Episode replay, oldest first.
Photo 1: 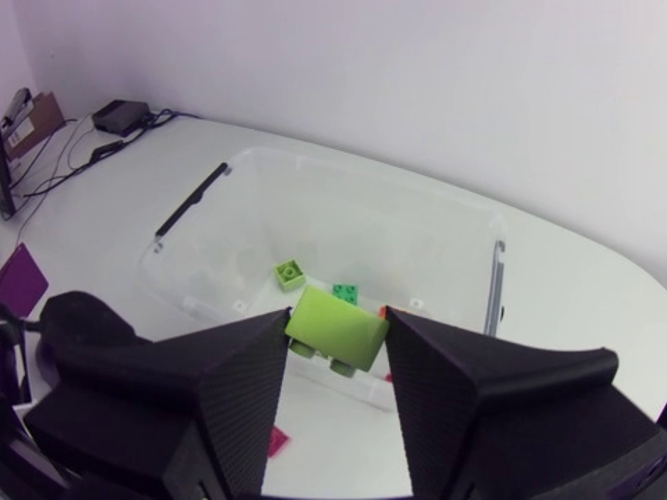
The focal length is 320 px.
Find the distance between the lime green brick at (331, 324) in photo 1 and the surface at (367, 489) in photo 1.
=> Approx. 28.5 centimeters
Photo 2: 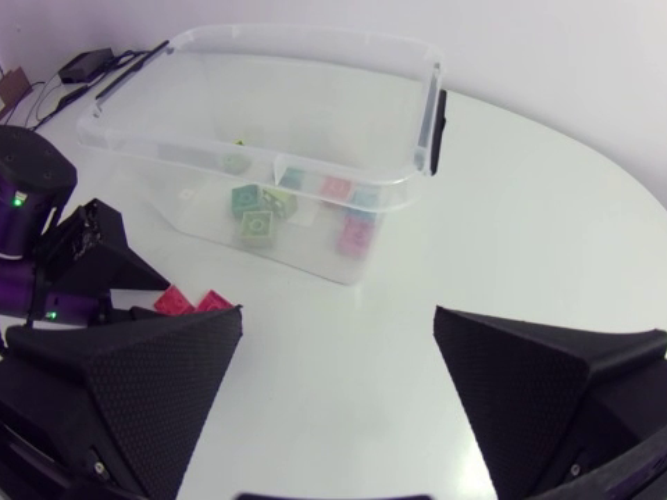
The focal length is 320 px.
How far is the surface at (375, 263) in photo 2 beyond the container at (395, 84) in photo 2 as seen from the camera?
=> Approx. 5.9 centimeters
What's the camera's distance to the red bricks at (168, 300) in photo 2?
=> Approx. 28.7 centimeters
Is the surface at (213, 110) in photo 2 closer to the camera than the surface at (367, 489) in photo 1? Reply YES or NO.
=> NO
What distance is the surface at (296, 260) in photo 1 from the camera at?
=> Approx. 41.7 centimeters
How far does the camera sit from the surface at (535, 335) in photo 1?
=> Approx. 35.7 centimeters
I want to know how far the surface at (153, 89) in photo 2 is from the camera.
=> Approx. 25.6 centimeters
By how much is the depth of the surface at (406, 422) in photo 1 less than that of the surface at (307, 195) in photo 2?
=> 8.1 centimeters
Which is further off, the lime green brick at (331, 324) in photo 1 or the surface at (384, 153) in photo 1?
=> The surface at (384, 153) in photo 1
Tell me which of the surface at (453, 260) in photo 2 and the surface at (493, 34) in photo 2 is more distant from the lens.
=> The surface at (493, 34) in photo 2
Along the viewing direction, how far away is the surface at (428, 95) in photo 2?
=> Approx. 20.6 centimeters
